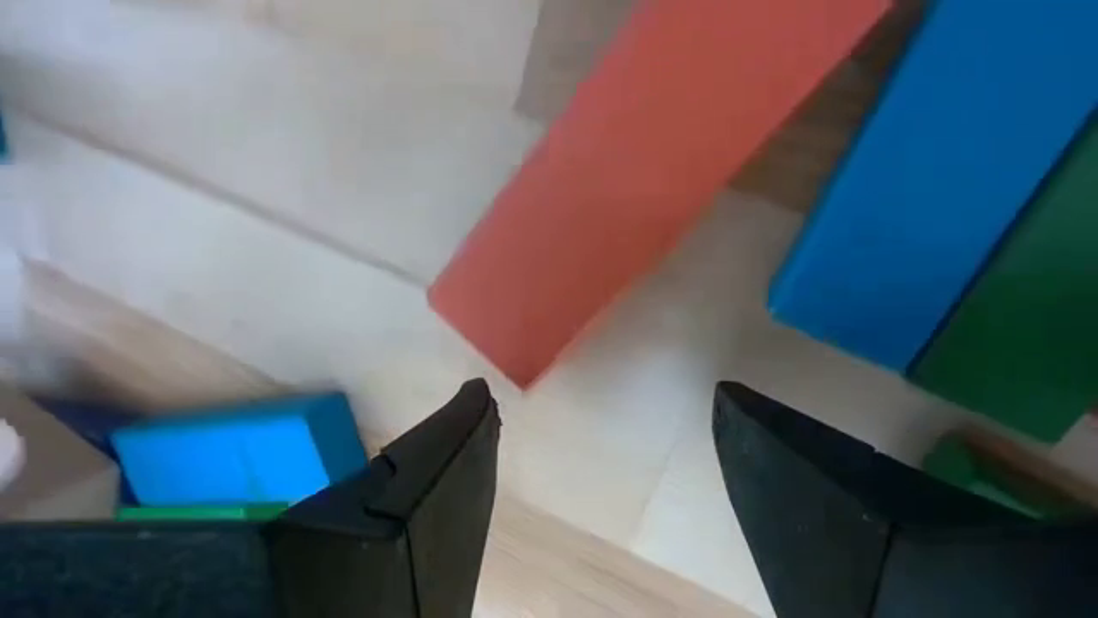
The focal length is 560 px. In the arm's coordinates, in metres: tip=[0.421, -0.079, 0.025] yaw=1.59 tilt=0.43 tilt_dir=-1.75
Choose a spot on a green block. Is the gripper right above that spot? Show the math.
Green block: at (1007, 363)
Going straight down, the gripper lands at: (628, 385)
Gap right in the image ≈ 0.064 m
Gap up in the image ≈ 0.017 m
Image right, in the arm's axes = (cos(yaw), sin(yaw)) = (cos(1.59), sin(1.59)) = (-0.019, 1.000)
Image up, in the arm's axes = (-sin(yaw), cos(yaw)) = (-1.000, -0.019)
Move = gap right × image right + gap up × image up = 0.064 × (-0.019, 1.000) + 0.017 × (-1.000, -0.019) = (-0.018, 0.064) m
New position = tip + move = (0.421, -0.079) + (-0.018, 0.064) = (0.403, -0.015) m
Distance to move = √((-0.018)² + 0.064²) = 0.066 m
Lined up (within 0.02 m)? 0.066 ≥ 0.02, so no
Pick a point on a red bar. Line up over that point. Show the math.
Red bar: at (714, 62)
Going straight down, the gripper lands at: (628, 385)
Gap right in the image ≈ 0.018 m
Gap up in the image ≈ 0.063 m
Image right, in the arm's axes = (cos(yaw), sin(yaw)) = (cos(1.59), sin(1.59)) = (-0.019, 1.000)
Image up, in the arm's axes = (-sin(yaw), cos(yaw)) = (-1.000, -0.019)
Move = gap right × image right + gap up × image up = 0.018 × (-0.019, 1.000) + 0.063 × (-1.000, -0.019) = (-0.063, 0.017) m
New position = tip + move = (0.421, -0.079) + (-0.063, 0.017) = (0.358, -0.062) m
Distance to move = √((-0.063)² + 0.017²) = 0.065 m
Lined up before moving (within 0.02 m)? 0.065 ≥ 0.02, so no
